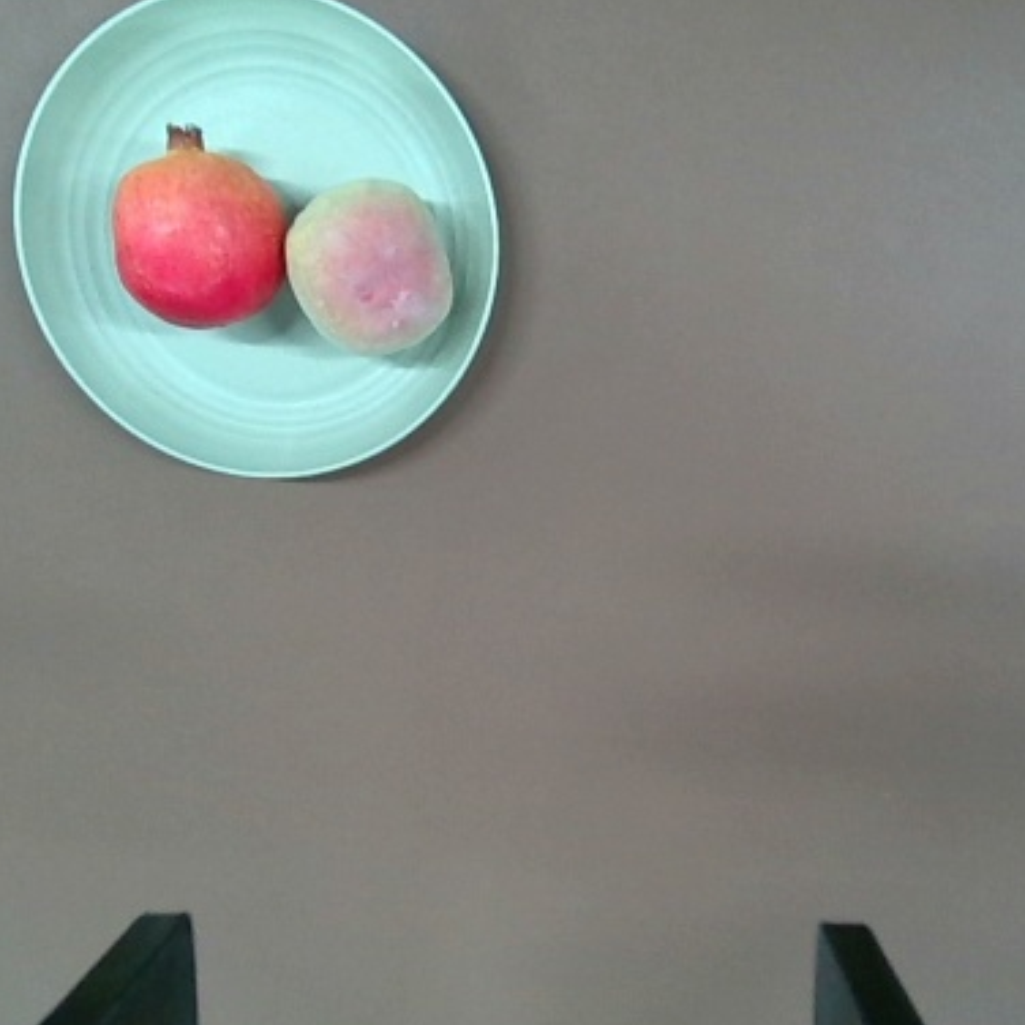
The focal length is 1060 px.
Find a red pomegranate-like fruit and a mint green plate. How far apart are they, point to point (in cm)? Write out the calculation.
Red pomegranate-like fruit: at (200, 238), depth ≈ 46.1 cm
Mint green plate: at (254, 421), depth ≈ 53.5 cm
Offset in the image plane ≈ 7.1 cm
Depth offset = 53.5 - 46.1 = 7.4 cm
Distance = √(offset in the image plane² + depth offset²) = √(7.1² + 7.4²) = 10.3 cm
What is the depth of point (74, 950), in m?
0.618
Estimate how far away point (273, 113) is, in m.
0.502
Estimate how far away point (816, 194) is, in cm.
52.5
